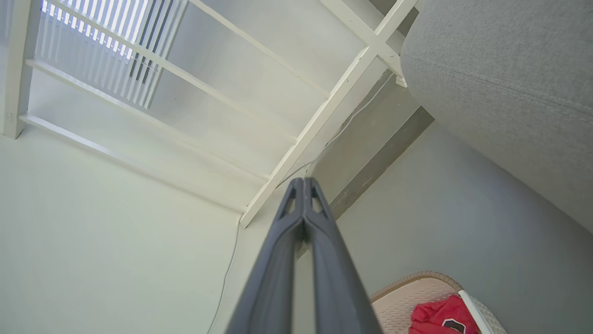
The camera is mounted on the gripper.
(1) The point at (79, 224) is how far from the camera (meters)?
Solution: It's 0.718 meters away.
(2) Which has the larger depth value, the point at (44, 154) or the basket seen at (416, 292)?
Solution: The point at (44, 154), by depth.
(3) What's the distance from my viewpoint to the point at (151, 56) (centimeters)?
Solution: 61.6 centimeters from the camera.
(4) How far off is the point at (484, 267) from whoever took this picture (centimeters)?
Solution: Maybe 39.1 centimeters.
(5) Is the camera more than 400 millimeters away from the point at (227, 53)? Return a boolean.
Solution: True
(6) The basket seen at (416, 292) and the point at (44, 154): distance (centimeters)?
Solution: Close to 112.4 centimeters.
